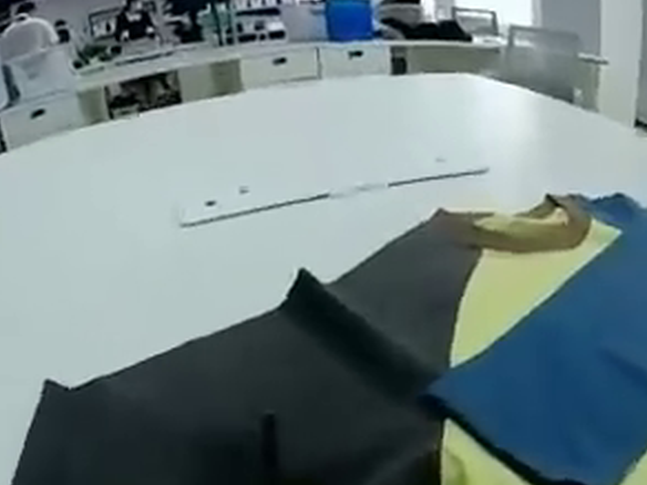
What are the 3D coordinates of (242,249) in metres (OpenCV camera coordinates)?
(-0.055, 0.004, 0.320)

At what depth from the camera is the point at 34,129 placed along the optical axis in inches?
71.16

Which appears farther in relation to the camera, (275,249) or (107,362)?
(275,249)

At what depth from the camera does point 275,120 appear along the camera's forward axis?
0.652 meters

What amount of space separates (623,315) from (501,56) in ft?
9.339

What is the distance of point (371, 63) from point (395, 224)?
2211mm

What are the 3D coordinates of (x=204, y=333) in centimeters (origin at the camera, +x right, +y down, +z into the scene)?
(-6.3, 4.7, 23.9)

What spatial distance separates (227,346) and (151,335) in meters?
0.050

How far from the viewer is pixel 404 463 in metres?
0.155

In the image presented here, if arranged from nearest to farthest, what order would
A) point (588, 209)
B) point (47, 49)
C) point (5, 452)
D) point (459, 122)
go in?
point (5, 452), point (588, 209), point (459, 122), point (47, 49)

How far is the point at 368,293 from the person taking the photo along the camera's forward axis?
258mm

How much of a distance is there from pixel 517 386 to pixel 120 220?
13.39 inches

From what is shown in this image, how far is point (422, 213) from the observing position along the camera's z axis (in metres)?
0.360

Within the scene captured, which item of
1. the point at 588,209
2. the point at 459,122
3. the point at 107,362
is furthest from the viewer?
the point at 459,122

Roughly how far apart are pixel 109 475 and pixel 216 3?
6178 millimetres

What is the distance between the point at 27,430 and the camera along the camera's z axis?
0.176 m

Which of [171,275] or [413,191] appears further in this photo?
[413,191]

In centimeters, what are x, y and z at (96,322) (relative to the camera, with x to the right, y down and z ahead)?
(-13.5, 4.5, 25.4)

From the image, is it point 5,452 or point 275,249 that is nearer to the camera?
point 5,452

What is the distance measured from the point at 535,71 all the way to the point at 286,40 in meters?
1.483

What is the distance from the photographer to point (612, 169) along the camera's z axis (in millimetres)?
471

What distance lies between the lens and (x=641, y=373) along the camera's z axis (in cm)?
18.9

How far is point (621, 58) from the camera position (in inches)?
139.95
